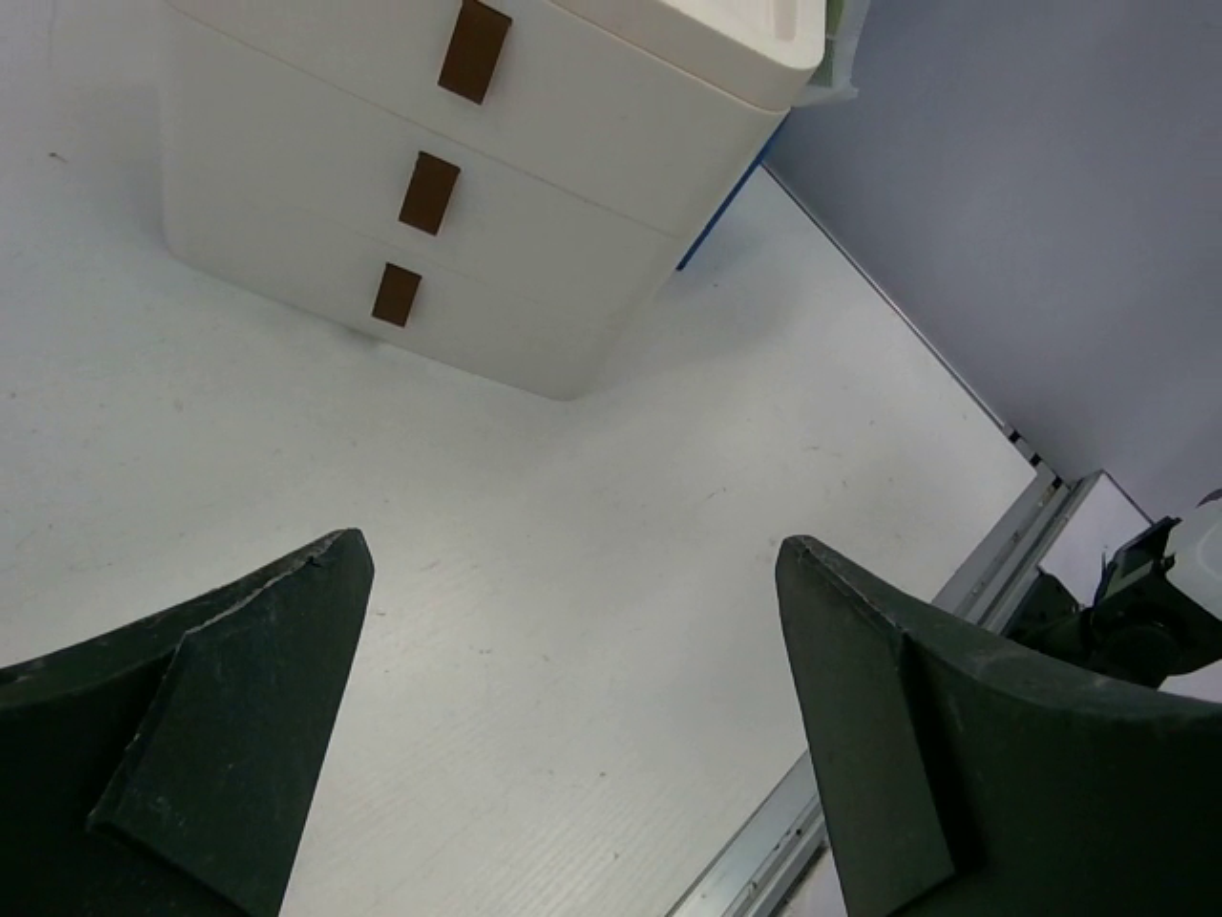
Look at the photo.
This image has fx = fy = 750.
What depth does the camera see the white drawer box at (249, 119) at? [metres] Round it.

Approximately 0.34 metres.

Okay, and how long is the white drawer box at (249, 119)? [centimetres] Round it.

Estimated 25 centimetres.

